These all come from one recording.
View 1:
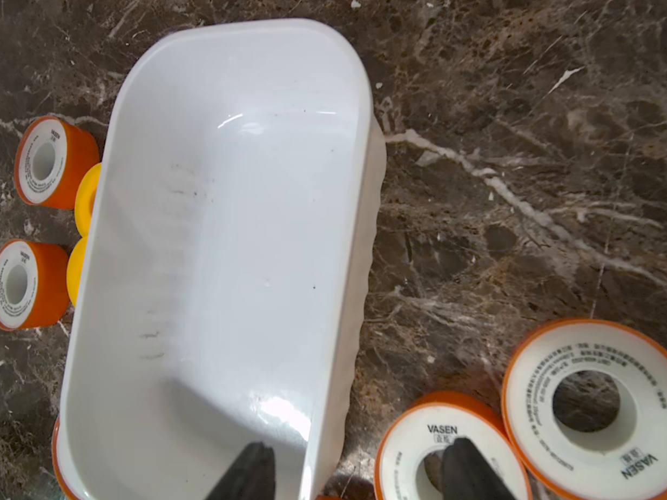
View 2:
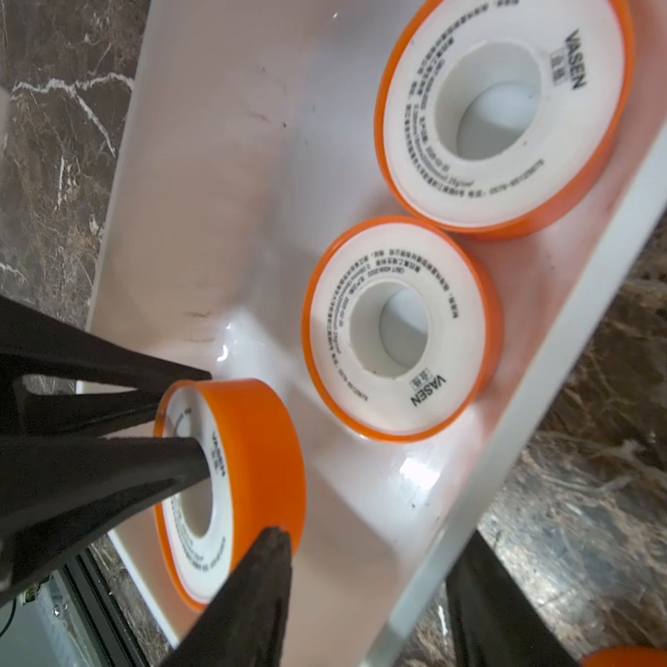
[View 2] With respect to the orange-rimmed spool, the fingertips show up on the right side of the frame.
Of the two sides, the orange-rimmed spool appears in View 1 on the left.
